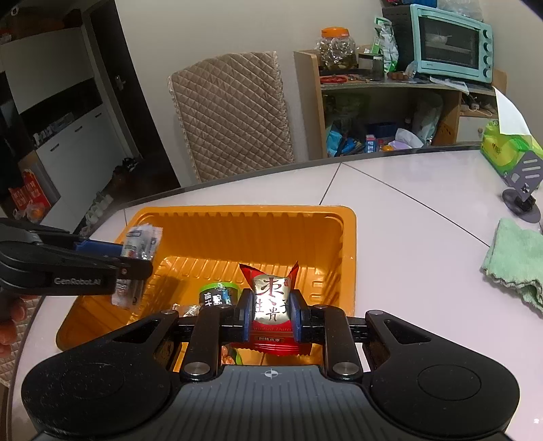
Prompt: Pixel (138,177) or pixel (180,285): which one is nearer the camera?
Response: Pixel (180,285) is the nearer one.

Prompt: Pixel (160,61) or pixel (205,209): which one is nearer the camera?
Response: Pixel (205,209) is the nearer one.

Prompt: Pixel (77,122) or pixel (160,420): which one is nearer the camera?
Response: Pixel (160,420) is the nearer one.

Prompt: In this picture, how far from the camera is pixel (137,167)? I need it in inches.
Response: Looks like 102.0 in.

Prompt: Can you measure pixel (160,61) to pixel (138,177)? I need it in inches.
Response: About 68.3 in, straight-line.

